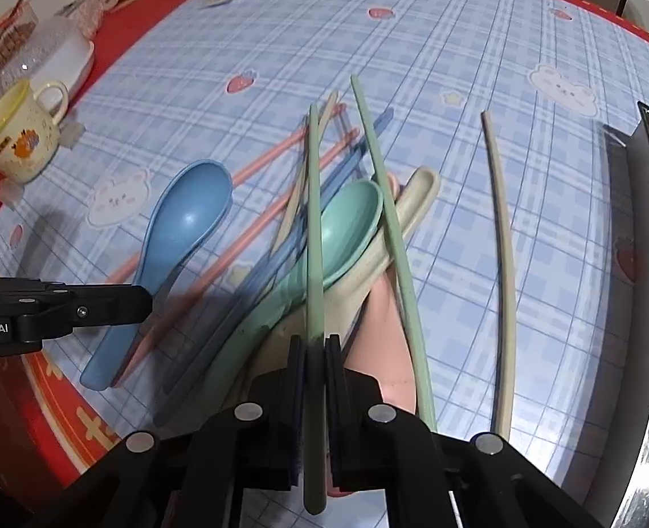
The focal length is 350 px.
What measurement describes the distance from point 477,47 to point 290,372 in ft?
0.987

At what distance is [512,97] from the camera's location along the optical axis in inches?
8.46

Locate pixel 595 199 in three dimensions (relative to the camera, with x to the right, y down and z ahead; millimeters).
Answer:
(177, -40, 175)

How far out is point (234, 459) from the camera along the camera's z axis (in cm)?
6.4

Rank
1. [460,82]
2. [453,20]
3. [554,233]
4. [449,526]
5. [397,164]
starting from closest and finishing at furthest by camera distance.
[449,526]
[554,233]
[397,164]
[460,82]
[453,20]

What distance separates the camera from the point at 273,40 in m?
0.285

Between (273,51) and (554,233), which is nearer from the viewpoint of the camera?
(554,233)

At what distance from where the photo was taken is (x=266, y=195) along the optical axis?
21.2 centimetres

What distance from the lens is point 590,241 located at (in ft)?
0.545

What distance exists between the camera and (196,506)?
0.160 feet

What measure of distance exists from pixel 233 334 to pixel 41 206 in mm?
269

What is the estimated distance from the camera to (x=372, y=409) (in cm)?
8.0

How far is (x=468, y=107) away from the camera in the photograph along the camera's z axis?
216 millimetres

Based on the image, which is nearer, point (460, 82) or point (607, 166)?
point (607, 166)

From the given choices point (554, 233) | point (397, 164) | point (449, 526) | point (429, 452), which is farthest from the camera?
point (397, 164)

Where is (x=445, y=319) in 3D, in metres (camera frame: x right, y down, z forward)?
(0.060, 0.028, 0.167)

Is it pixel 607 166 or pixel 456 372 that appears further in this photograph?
pixel 607 166

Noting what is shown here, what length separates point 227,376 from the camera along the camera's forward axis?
15.7 centimetres

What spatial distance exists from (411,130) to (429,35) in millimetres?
130

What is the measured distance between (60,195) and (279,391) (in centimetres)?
30.6

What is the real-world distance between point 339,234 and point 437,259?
0.177 feet

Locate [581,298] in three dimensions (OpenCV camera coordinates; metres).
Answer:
(0.143, 0.020, 0.156)

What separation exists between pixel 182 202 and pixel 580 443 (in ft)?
0.847
